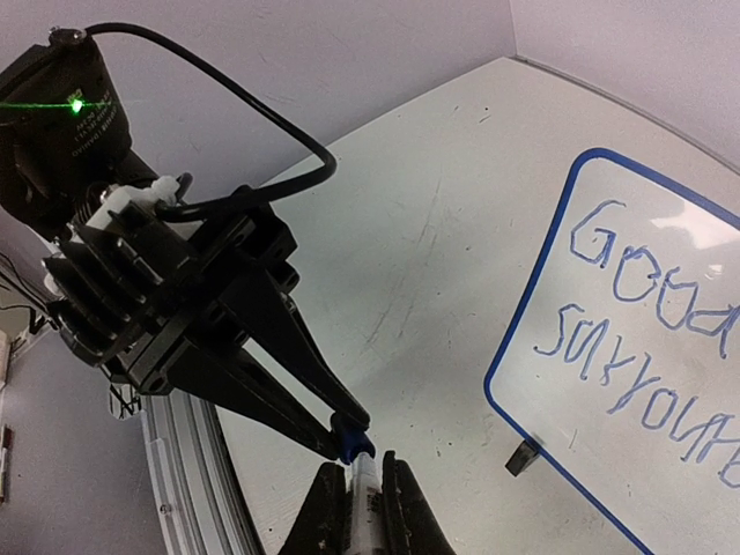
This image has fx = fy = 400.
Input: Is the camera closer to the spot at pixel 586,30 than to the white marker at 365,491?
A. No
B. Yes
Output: A. No
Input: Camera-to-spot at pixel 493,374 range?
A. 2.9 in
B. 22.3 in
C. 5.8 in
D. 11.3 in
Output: D. 11.3 in
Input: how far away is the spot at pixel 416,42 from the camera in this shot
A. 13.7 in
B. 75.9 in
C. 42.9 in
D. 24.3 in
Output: D. 24.3 in
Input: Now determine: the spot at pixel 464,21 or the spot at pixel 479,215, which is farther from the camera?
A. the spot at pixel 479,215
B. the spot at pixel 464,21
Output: B. the spot at pixel 464,21
